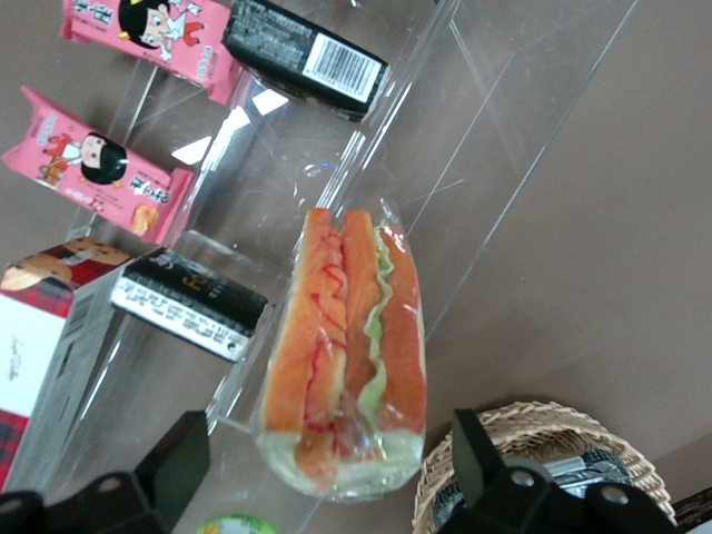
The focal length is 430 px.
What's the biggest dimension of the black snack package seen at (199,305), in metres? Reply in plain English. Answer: At full length, the black snack package seen at (199,305) measures close to 0.072 metres.
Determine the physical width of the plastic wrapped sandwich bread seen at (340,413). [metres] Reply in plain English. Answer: The real width of the plastic wrapped sandwich bread seen at (340,413) is roughly 0.049 metres.
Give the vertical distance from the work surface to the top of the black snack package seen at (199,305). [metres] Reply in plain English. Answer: Measured up from the work surface, the highest point of the black snack package seen at (199,305) is at 0.145 metres.
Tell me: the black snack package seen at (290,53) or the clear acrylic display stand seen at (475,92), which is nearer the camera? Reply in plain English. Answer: Of the black snack package seen at (290,53) and the clear acrylic display stand seen at (475,92), the shallower in depth is the black snack package.
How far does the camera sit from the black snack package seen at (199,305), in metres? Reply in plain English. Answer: Looking through the camera, the black snack package seen at (199,305) is about 0.226 metres away.
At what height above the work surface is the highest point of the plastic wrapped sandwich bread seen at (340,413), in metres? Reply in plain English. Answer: Measured up from the work surface, the highest point of the plastic wrapped sandwich bread seen at (340,413) is at 0.258 metres.
